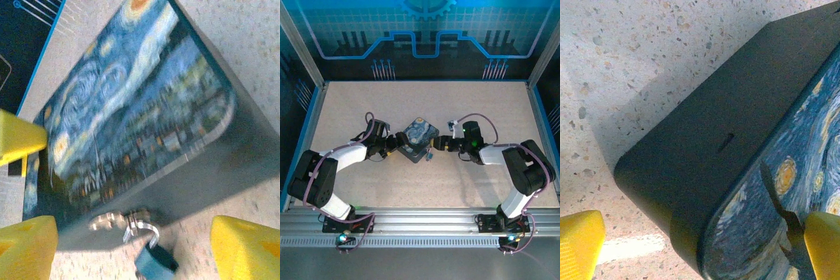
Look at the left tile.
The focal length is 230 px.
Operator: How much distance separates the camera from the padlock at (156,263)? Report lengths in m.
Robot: Approximately 0.139 metres.
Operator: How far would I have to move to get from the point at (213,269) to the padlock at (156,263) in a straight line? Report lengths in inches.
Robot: 1.3 inches or so.
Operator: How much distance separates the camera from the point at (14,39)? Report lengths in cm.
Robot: It's about 60.2 centimetres away.
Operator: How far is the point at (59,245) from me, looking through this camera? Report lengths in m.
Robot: Around 0.143 metres.
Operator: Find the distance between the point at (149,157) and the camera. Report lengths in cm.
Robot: 9.6 centimetres from the camera.
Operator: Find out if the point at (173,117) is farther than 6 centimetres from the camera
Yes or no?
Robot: Yes
